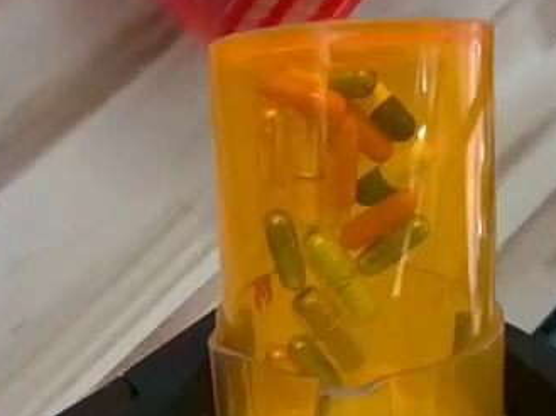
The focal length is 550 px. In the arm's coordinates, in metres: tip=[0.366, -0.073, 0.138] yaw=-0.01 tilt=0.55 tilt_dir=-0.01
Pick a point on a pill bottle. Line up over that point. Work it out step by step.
Pill bottle: pixel (357, 344)
Spot straight below the gripper: (151, 190)
Error right in the image: about -0.021 m, after correcting for the viewing angle (in raw pixels, the point is right of the landing spot)
Error up in the image: about 0.019 m, after correcting for the viewing angle (in raw pixels, the point is below the landing spot)
Image right, in the arm's axes = (cos(yaw), sin(yaw)) = (cos(-0.01), sin(-0.01)) = (1.000, -0.010)
Image up, in the arm's axes = (-sin(yaw), cos(yaw)) = (0.010, 1.000)
Move = error right * image right + error up * image up = -0.021 * (1.000, -0.010) + 0.019 * (0.010, 1.000) = (-0.021, 0.019) m
Goal = tip + move = (0.366, -0.073) + (-0.021, 0.019) = (0.345, -0.054) m
Length of the move = sqrt((-0.021)^2 + 0.019^2) = 0.028 m
Lined up already (within 0.02 m)? 0.028 >= 0.02, so no
